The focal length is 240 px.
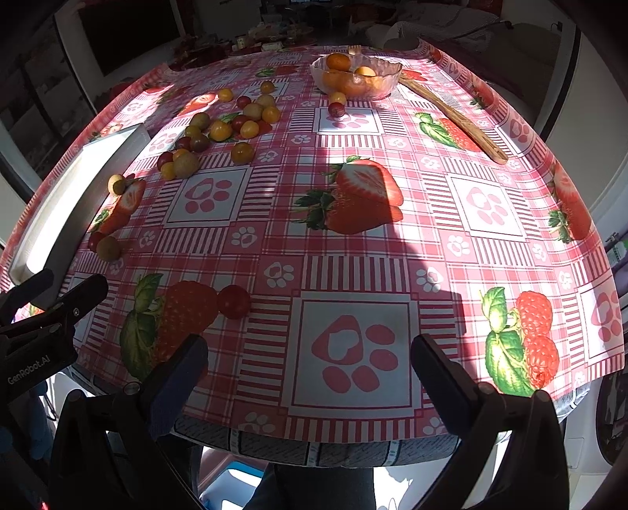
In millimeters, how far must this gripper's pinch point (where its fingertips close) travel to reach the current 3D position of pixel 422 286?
75

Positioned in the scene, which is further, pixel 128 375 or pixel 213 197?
pixel 213 197

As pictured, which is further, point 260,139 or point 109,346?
point 260,139

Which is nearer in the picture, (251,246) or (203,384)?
(203,384)

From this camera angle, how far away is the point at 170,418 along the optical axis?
0.207 ft

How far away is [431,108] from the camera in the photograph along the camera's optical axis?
0.816ft

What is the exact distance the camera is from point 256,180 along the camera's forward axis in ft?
0.633

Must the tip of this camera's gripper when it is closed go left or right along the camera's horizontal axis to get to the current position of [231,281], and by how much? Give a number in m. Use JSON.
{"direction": "left", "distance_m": 0.050}

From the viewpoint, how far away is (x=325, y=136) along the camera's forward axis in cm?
21.9

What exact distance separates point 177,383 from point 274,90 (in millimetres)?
390

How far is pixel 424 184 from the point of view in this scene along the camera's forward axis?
17.9 cm

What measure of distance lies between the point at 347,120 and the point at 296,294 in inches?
8.25

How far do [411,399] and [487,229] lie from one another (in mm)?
144

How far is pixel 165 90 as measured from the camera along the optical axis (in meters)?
0.420

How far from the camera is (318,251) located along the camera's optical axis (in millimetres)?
156

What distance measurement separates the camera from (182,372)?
79mm

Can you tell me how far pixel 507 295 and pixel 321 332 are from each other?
135mm

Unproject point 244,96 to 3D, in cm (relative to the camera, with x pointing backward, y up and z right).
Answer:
(-25.7, 23.0, -8.5)

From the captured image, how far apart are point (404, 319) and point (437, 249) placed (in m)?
0.058

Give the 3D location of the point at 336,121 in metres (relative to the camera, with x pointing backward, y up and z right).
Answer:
(-0.234, 0.165, 0.032)

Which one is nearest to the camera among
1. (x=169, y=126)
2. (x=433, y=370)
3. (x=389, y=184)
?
(x=433, y=370)

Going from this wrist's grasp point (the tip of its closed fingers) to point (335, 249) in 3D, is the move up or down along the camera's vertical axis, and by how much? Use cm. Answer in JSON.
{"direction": "up", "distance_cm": 4.8}

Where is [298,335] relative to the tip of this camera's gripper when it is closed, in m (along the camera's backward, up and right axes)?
(-0.003, -0.001, -0.006)

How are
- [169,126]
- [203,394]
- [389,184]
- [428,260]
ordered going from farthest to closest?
[169,126], [389,184], [428,260], [203,394]

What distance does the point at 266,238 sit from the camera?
6.45 inches

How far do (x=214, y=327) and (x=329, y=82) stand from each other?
29.2cm

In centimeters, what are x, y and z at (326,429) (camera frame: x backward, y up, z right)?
(-10.3, -8.2, 1.0)
